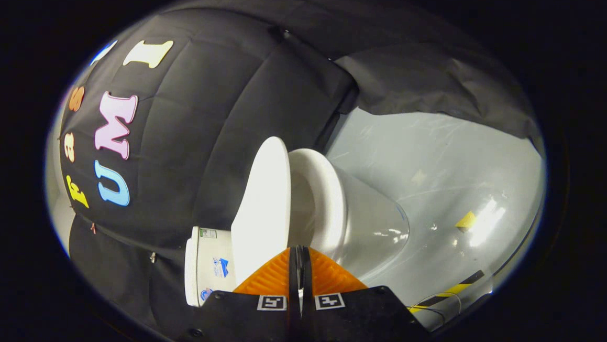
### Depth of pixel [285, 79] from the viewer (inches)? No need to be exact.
26in

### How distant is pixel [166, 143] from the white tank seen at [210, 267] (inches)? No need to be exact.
25in

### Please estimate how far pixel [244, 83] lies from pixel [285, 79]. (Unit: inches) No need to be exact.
7in

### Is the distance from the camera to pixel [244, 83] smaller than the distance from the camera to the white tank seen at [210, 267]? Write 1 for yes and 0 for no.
0

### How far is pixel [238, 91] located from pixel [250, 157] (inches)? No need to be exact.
15in

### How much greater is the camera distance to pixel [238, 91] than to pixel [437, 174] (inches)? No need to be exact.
7in

